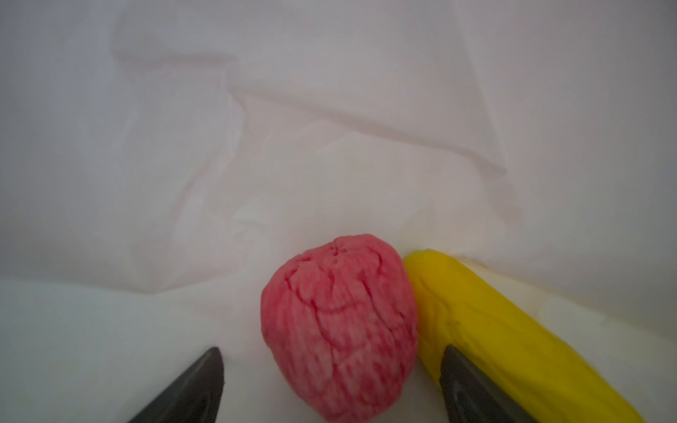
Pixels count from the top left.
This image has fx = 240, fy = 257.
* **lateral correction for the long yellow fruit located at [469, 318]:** Right 57 mm.
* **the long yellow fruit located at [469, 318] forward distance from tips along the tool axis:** 8 mm.
